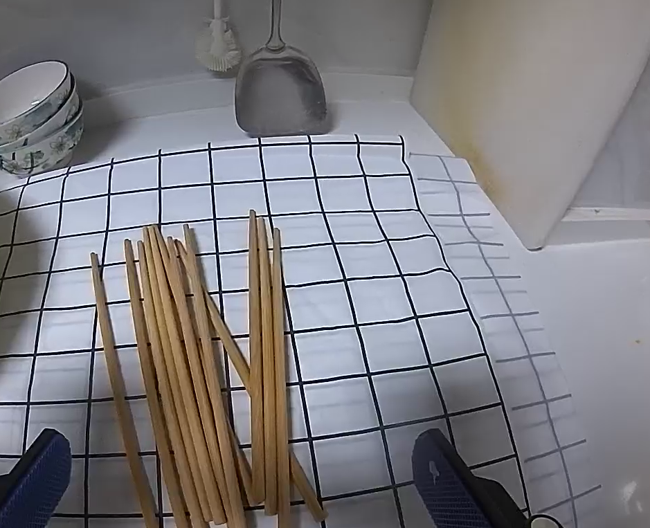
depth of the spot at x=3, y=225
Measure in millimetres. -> 308 millimetres.
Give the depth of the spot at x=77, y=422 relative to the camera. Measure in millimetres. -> 221 millimetres.
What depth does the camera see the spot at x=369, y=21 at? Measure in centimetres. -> 44.7 centimetres.
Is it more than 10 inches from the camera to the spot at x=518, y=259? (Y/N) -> Y.
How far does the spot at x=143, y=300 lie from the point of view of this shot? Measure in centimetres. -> 28.7 centimetres.
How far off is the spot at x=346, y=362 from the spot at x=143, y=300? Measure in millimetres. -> 151 millimetres.
